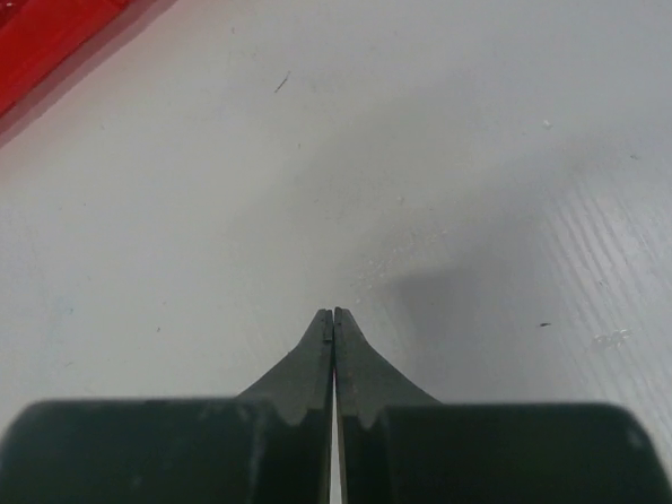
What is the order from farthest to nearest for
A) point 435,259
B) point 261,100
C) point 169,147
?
point 169,147 > point 261,100 > point 435,259

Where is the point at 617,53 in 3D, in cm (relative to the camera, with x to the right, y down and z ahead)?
(11.3, -7.9, 17.7)

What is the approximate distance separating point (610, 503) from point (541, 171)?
0.18m

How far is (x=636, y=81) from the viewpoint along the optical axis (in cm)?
17.4

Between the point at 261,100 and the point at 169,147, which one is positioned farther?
the point at 169,147

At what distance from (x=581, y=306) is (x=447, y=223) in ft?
0.21

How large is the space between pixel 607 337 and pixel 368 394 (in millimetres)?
144

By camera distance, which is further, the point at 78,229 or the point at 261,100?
the point at 78,229

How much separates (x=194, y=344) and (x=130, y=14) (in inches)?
8.15

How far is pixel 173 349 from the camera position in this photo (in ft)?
0.86

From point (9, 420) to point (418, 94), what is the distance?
0.36 meters

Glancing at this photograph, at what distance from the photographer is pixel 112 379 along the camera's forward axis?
28.0 cm

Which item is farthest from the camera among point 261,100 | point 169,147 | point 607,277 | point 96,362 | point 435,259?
point 96,362

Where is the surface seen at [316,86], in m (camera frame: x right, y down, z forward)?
(-0.010, -0.085, 0.228)

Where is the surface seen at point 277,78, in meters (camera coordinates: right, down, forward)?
(-0.031, -0.092, 0.237)

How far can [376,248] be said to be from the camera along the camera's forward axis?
214 millimetres

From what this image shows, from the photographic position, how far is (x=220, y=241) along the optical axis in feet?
0.82

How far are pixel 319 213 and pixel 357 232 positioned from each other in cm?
2.3

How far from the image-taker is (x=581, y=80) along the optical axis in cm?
18.2

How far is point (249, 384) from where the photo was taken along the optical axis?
0.24m

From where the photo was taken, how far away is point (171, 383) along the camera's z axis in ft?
0.86

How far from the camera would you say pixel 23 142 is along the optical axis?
0.32m

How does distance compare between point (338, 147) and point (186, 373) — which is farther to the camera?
point (186, 373)
